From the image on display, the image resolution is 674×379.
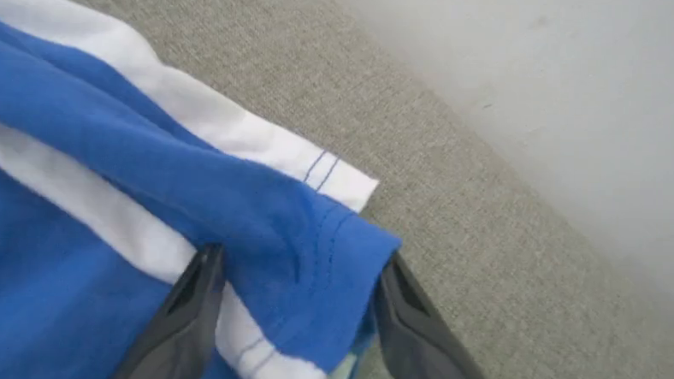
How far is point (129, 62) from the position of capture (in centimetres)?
13.4

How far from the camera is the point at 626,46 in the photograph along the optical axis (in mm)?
222

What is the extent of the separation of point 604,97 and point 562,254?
103 mm

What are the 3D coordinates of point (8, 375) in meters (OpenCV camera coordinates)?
(-0.077, 0.043, 0.089)

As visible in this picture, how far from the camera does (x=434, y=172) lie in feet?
0.61

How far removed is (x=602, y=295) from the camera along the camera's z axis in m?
0.20

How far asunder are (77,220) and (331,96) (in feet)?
0.36

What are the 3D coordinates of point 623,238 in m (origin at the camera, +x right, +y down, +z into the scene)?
(0.185, 0.032, 0.289)

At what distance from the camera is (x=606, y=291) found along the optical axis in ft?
0.65

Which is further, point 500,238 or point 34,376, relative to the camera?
point 500,238

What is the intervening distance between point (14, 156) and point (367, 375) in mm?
120

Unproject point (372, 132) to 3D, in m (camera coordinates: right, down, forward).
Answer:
(0.014, -0.024, 0.184)

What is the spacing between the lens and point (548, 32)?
0.24 meters

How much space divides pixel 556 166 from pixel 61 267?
28.4 cm

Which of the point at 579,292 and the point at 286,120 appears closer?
the point at 286,120

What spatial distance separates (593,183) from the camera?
279 millimetres

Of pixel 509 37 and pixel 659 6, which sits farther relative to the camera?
pixel 509 37

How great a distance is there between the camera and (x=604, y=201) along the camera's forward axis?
28.2 centimetres

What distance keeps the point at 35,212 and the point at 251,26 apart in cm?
11.7

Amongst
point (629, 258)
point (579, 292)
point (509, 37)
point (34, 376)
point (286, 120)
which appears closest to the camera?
point (34, 376)

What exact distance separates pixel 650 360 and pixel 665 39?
0.15 meters

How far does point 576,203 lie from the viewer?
29.5 cm

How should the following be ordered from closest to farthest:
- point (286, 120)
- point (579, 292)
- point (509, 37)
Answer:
1. point (286, 120)
2. point (579, 292)
3. point (509, 37)
